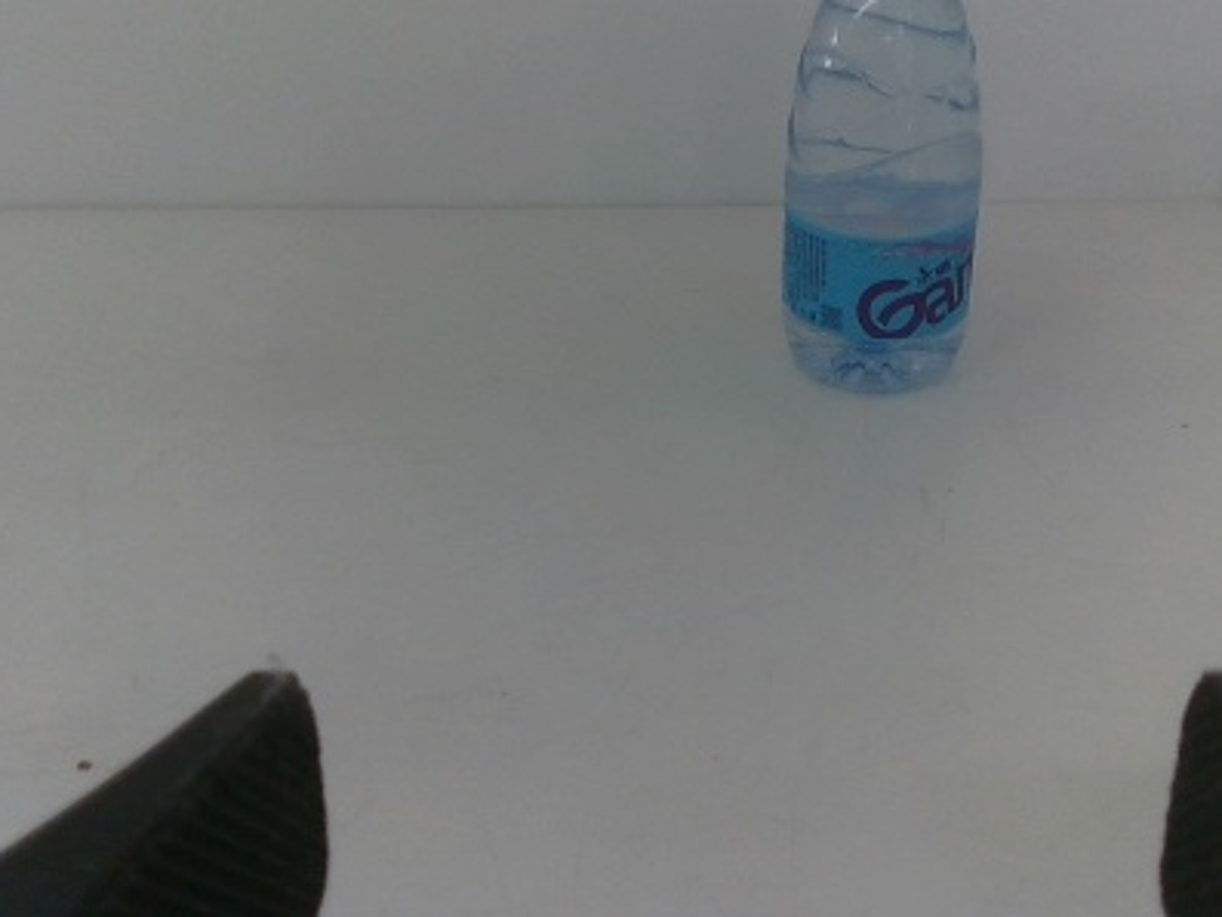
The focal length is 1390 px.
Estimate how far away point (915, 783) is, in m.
0.33
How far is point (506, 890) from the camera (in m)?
0.30
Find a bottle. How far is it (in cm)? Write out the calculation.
Position in the image: (881, 173)
Edges: (790, 128), (978, 135)
Size in the image = √((978 - 790)² + (135 - 128)²) = 188 px
Real size ≈ 6.0 cm
Distance from the camera = focal length × real size / size in the image = 1390 × 6.0 / 188 = 44.4 cm
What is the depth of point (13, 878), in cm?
8.3
